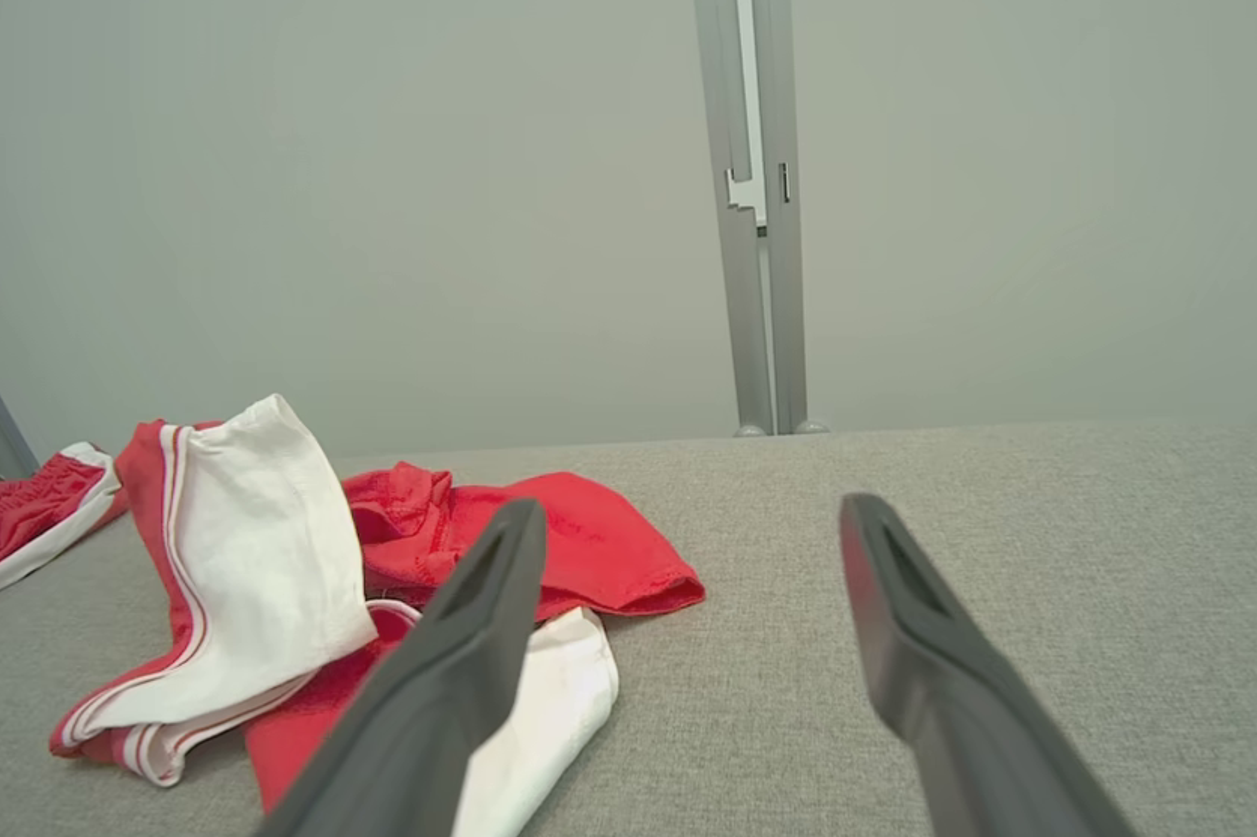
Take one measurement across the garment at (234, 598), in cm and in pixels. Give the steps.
Physical size: about 14.3 cm
Endpoints: (200, 742), (282, 400)
Size in the image = sqrt((282 - 200)^2 + (742 - 400)^2) = 352 px
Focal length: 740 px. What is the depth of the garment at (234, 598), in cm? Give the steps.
Depth = focal length * physical size / size in the image = 740 * 14.3 / 352 = 30.1 cm
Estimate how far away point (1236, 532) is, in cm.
33.4
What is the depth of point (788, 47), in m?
0.648
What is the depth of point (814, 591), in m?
0.329
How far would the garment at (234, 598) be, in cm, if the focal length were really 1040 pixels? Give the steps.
Depth = focal length * physical size / size in the image = 1040 * 14.3 / 352 = 42.2 cm
